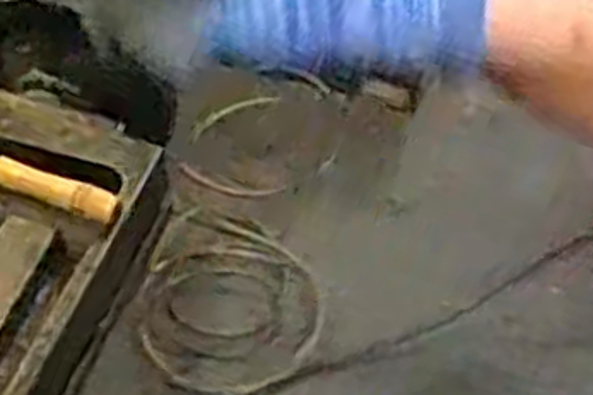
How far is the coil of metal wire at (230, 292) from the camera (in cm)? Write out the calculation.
Endpoints: (226, 214), (226, 394)
Real size: about 27.3 cm
Size in pixels = 394 - 214 = 180 px
Focal length: about 1100 px
Depth = focal length * real size / size in pixels = 1100 * 27.3 / 180 = 166.8 cm
